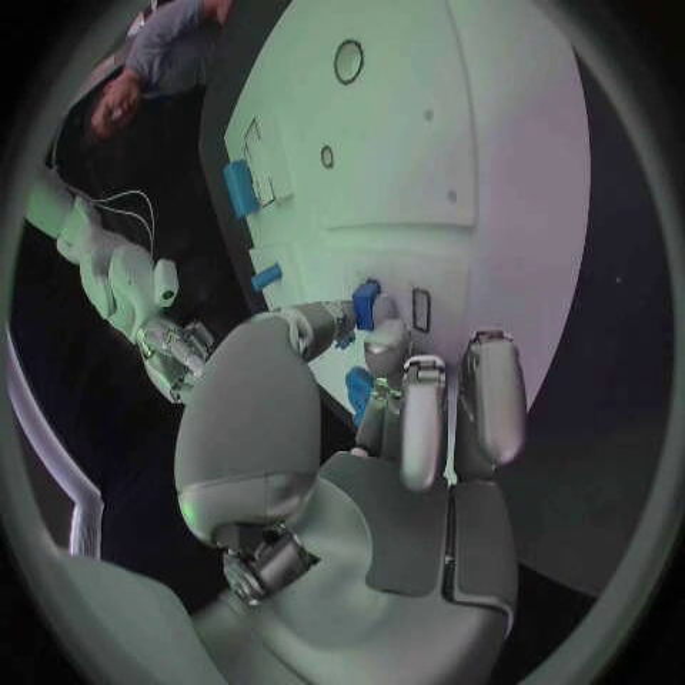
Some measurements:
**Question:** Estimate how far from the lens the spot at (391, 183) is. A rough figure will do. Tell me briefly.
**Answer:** Somewhere near 86 millimeters.

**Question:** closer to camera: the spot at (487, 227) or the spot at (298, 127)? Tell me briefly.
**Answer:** Closer: the spot at (487, 227)

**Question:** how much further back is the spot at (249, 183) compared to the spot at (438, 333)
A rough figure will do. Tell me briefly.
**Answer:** 78 millimeters behind.

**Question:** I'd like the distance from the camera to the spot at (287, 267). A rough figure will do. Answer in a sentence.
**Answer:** It's about 217 millimeters away.

